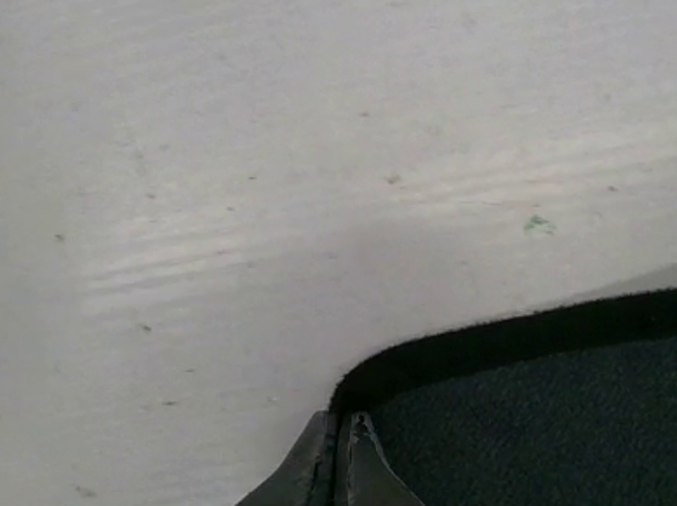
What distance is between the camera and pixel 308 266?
0.151 m

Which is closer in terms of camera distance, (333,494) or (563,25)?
(333,494)

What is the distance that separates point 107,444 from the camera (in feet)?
0.507

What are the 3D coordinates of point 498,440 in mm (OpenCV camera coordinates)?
(35, 42, 145)

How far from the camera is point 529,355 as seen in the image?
146 mm

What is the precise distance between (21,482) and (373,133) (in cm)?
11.3

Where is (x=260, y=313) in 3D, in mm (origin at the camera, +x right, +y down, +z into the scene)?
(-17, 14, 152)

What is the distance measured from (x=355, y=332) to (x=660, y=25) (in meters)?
0.093

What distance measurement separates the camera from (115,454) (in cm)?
15.4

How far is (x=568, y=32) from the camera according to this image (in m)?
0.146

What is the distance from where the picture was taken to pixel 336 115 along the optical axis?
0.150 meters

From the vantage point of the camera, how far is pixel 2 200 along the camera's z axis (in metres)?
0.157

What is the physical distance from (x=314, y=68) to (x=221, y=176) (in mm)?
31

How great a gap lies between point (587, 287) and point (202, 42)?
0.326ft

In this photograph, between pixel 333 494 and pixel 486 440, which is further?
pixel 486 440

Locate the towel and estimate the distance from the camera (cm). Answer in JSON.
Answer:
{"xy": [650, 463], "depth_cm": 14.1}

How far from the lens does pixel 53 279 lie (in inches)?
6.13
